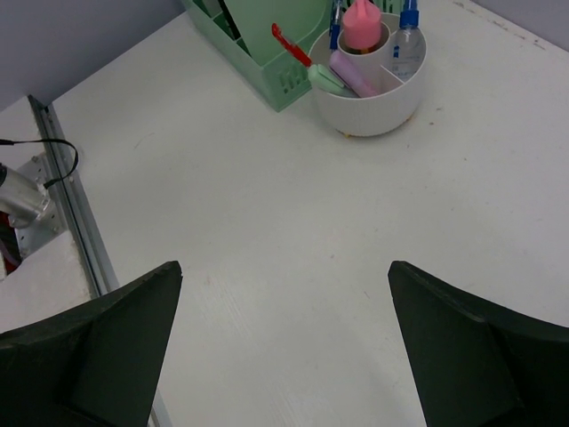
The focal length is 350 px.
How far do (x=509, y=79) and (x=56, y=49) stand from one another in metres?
0.824

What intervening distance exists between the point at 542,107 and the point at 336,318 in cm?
37.9

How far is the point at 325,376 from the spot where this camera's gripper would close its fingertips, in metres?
0.281

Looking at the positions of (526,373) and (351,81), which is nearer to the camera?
(526,373)

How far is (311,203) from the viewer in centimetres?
47.4

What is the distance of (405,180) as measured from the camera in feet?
1.488

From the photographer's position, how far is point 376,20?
37.9 centimetres

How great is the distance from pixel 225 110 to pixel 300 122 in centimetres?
14.0

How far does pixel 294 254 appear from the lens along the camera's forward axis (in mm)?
449

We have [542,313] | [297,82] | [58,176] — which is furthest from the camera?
[58,176]

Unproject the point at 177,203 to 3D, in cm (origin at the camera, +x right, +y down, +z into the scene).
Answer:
(-17.0, -1.9, 53.2)

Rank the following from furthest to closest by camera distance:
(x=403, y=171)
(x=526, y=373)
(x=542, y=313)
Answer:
(x=403, y=171), (x=542, y=313), (x=526, y=373)

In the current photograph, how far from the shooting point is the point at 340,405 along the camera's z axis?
1.199 ft

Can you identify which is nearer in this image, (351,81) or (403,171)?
(351,81)

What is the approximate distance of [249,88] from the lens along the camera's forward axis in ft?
1.953

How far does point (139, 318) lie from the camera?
108mm

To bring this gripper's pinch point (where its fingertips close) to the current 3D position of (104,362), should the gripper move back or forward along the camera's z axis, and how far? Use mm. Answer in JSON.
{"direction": "back", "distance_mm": 60}

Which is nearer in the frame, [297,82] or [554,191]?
[554,191]

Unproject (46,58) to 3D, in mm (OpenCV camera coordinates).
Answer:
(-494, -321, 704)

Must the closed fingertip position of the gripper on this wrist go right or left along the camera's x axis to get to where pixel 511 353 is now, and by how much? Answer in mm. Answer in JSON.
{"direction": "right", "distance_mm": 46}

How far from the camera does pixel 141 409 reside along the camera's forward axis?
0.110 meters

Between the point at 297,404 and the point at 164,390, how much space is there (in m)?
0.165

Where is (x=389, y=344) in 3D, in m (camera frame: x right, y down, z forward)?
(0.109, 0.140, 0.378)

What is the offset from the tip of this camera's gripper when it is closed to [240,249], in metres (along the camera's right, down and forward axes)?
(-0.063, 0.022, 0.323)

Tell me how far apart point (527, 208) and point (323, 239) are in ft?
0.790

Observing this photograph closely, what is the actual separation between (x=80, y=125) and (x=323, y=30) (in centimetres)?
49.4

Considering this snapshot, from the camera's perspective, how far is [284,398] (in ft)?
1.252
